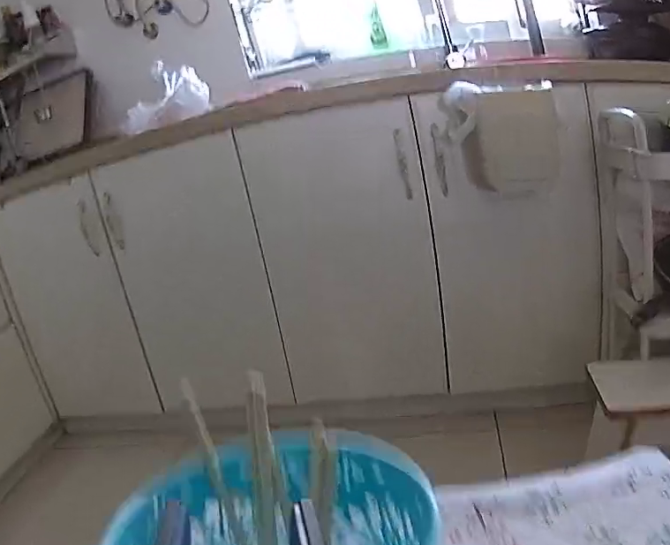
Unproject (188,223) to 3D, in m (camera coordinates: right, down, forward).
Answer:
(-0.324, -0.117, 1.197)

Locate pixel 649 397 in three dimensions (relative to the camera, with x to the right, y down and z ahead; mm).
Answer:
(522, 171, 770)

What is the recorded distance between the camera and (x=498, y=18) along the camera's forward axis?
1.463 meters

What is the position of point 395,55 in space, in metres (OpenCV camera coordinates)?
(0.198, -0.650, 1.532)

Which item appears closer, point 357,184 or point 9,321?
point 357,184

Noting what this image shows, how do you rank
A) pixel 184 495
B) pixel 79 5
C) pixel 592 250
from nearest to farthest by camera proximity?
pixel 184 495 → pixel 592 250 → pixel 79 5

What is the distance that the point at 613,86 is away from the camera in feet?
3.189

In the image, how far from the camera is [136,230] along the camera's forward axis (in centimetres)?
121.9

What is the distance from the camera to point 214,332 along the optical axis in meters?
1.277

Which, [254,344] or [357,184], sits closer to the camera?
[357,184]

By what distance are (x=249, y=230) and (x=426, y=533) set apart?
1045 mm

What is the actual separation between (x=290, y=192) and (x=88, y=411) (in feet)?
2.859

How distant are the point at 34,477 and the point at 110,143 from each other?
3.013ft

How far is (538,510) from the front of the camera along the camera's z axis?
0.368 m

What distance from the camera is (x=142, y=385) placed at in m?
1.359

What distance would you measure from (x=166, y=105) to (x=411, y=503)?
1.266 metres

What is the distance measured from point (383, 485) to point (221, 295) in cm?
106.0

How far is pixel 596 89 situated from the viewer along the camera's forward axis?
0.982 metres

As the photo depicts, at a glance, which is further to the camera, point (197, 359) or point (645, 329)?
point (197, 359)

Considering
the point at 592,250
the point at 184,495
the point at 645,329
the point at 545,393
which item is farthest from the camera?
the point at 545,393

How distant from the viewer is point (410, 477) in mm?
209

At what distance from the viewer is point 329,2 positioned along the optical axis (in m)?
1.544

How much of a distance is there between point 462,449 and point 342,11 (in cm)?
127.6
